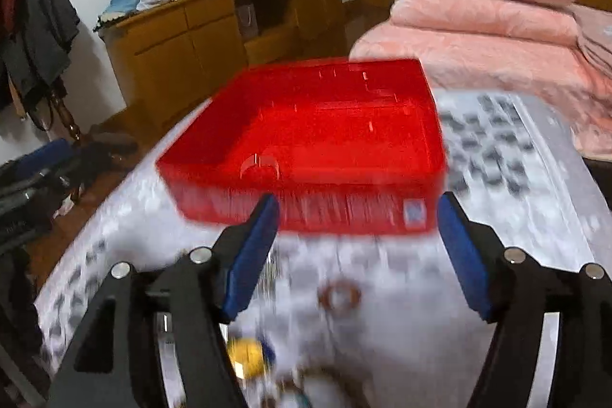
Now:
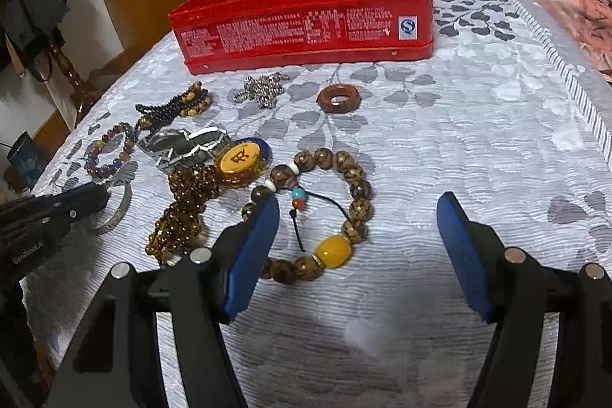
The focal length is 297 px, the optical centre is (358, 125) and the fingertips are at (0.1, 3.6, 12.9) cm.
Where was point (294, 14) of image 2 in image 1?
[289, 194]
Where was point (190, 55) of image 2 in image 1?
[182, 206]
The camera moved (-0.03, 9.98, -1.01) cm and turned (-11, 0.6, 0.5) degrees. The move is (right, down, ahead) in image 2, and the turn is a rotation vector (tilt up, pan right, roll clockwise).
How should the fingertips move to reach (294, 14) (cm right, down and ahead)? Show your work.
In image 1: (289, 194)
Lens distortion: too large to triangulate
Estimated depth ≈ 21.9 cm
Right of the camera ≈ -5.1 cm
Down from the camera ≈ -8.8 cm
From the fingertips = (right, down, depth) - fingertips = (-5.1, -8.8, 21.9) - (0.1, 3.6, 12.9) = (-5.2, -12.4, 9.0) cm
Would the fingertips close on that exact spot? no
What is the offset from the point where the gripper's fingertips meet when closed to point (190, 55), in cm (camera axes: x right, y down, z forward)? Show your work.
In image 1: (182, 206)
Lens distortion: too large to triangulate
Estimated depth ≈ 25.0 cm
Right of the camera ≈ -16.4 cm
Down from the camera ≈ -6.9 cm
From the fingertips = (right, down, depth) - fingertips = (-16.4, -6.9, 25.0) - (0.1, 3.6, 12.9) = (-16.5, -10.5, 12.1) cm
Would the fingertips close on that exact spot? no
